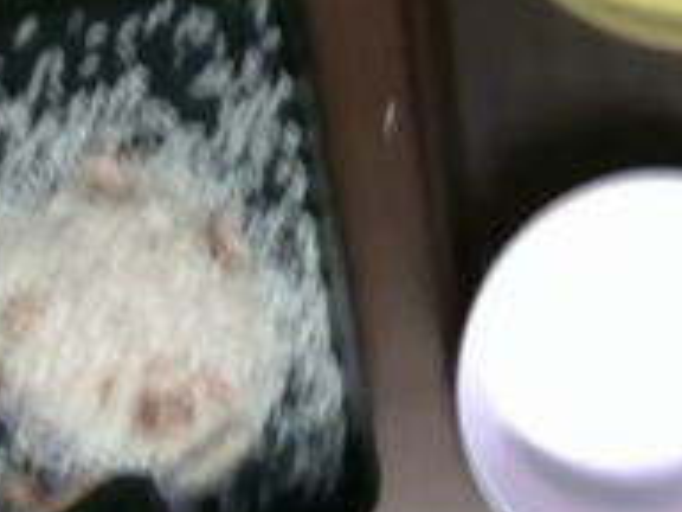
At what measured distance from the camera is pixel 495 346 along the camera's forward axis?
359mm

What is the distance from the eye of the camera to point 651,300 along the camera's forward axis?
364 mm

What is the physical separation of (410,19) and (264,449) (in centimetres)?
14.4

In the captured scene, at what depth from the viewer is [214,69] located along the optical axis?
37.6cm

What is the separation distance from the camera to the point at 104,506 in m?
0.097

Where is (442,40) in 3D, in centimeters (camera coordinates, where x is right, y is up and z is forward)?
(3.4, 7.1, 37.5)

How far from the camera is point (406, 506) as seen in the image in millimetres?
380

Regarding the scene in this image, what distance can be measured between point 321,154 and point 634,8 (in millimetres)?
113

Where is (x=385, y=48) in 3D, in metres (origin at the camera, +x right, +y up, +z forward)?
(0.015, 0.068, 0.375)

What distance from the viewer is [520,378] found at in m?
0.364

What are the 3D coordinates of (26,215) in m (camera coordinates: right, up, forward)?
(-0.095, 0.014, 0.378)

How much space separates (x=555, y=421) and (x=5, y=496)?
169 mm

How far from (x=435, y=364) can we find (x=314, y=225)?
0.059 m

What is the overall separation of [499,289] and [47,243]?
0.463 ft

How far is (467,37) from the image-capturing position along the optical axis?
0.374 metres

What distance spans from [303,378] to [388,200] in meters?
0.062

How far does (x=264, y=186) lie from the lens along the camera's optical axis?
1.235 feet

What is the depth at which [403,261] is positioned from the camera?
0.377m
